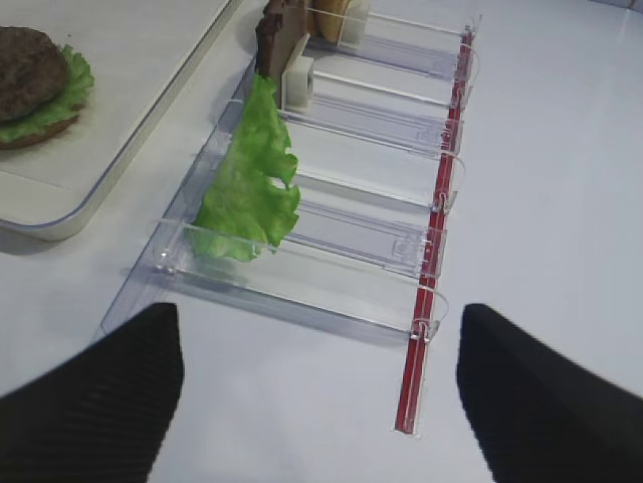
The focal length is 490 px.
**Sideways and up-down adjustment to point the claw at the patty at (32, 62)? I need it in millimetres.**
207 to the left / 46 up

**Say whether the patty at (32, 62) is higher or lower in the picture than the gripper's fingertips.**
higher

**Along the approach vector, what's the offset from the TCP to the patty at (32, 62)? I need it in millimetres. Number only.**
271

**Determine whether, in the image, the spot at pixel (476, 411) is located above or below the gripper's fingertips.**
below

